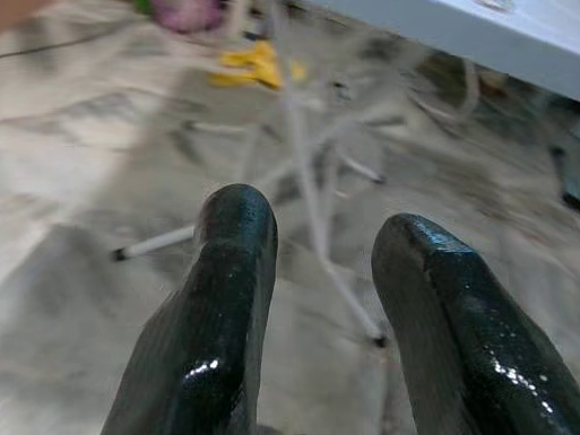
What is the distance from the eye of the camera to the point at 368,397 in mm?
931

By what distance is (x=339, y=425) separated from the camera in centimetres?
88.2

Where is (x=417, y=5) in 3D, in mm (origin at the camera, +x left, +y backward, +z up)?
(-114, -401, 190)

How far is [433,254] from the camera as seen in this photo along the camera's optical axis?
0.077 metres

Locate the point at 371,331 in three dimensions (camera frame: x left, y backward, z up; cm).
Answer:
(-17.5, -99.3, -24.4)

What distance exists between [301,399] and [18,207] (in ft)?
2.334

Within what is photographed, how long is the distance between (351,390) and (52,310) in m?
0.596

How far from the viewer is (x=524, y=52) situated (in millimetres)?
417

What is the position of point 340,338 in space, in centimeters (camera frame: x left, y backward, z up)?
(-10.9, -99.4, -25.9)

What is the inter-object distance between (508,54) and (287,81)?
1.233ft

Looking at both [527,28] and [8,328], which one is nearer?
[527,28]

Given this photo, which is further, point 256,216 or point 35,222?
point 35,222

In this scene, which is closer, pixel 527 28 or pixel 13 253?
pixel 527 28

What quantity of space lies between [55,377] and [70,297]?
15.0cm

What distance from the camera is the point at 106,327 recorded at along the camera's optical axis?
2.890 feet

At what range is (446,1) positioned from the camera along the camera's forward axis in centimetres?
40.1

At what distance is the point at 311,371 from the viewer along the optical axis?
36.58 inches

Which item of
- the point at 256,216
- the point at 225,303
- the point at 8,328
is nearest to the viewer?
the point at 225,303

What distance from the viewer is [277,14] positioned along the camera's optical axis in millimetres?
636

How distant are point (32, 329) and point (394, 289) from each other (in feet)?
3.010

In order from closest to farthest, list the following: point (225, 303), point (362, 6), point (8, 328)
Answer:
point (225, 303) < point (362, 6) < point (8, 328)

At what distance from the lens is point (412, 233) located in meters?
0.089

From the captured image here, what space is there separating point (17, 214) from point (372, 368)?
0.814m
